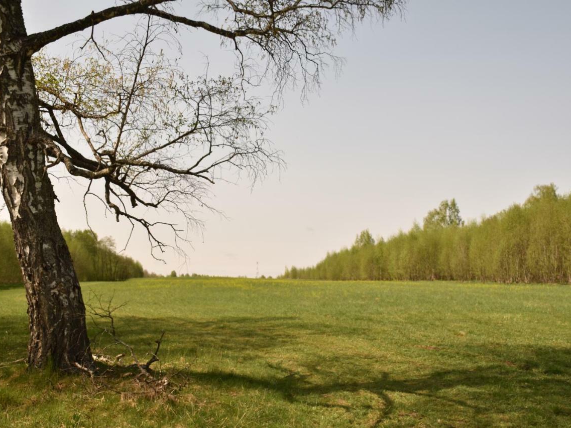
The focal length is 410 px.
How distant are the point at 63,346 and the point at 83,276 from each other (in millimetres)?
77275

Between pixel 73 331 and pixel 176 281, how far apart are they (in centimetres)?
5178

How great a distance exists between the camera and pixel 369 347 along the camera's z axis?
40.2 ft

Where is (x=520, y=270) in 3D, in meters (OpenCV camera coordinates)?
(32.53, 7.82, 57.38)

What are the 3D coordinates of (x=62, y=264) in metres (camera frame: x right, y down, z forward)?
(-3.88, 0.87, 6.99)

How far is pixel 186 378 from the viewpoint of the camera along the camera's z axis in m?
6.85

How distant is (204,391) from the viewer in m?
6.77

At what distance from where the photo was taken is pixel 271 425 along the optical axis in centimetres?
582

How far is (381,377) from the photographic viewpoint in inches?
356

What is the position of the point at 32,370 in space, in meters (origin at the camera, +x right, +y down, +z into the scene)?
(-4.24, 2.63, 6.73)

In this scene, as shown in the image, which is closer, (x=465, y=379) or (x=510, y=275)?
(x=465, y=379)

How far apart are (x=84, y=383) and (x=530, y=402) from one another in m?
7.70

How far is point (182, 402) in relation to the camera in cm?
589

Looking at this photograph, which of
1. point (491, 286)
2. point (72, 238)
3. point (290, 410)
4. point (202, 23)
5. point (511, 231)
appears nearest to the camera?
point (290, 410)

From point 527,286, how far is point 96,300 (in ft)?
138

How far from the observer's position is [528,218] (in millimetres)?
56548

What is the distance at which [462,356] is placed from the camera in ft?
36.7

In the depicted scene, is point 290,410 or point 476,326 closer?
point 290,410

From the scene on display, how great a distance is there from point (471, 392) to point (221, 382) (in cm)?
484

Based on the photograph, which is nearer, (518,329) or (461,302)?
(518,329)

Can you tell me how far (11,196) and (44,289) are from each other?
1.73 m

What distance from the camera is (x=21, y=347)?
34.0 ft

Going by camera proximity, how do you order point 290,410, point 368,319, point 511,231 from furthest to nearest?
point 511,231
point 368,319
point 290,410
